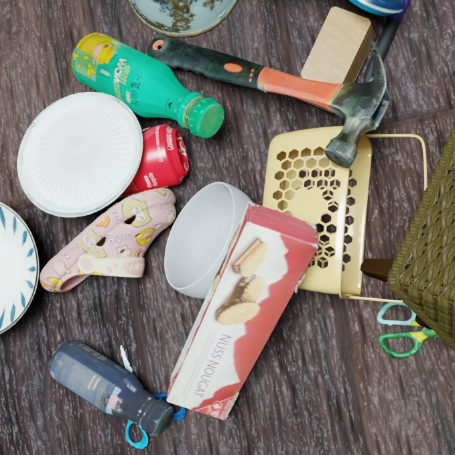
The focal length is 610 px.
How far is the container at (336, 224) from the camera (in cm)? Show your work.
Endpoints: (341, 126), (341, 298)
Real size ≈ 18.9 cm
Size in pixels = 298 − 126 = 172 px
Distance = focal length × real size ÷ size in pixels = 610 × 18.9 ÷ 172 = 67.0 cm
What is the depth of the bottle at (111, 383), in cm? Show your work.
Endpoints: (55, 351), (167, 425)
Real size ≈ 16.2 cm
Size in pixels = √((167 − 55)² + (425 − 351)²) = 134 px
Distance = focal length × real size ÷ size in pixels = 610 × 16.2 ÷ 134 = 73.7 cm
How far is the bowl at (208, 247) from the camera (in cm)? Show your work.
Endpoints: (227, 183), (175, 290)
Real size ≈ 13.7 cm
Size in pixels = √((227 − 175)² + (290 − 183)²) = 119 px
Distance = focal length × real size ÷ size in pixels = 610 × 13.7 ÷ 119 = 70.2 cm
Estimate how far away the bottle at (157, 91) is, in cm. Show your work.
Endpoints: (75, 46), (219, 128)
Real size ≈ 19.7 cm
Size in pixels = √((219 − 75)² + (128 − 46)²) = 166 px
Distance = focal length × real size ÷ size in pixels = 610 × 19.7 ÷ 166 = 72.4 cm
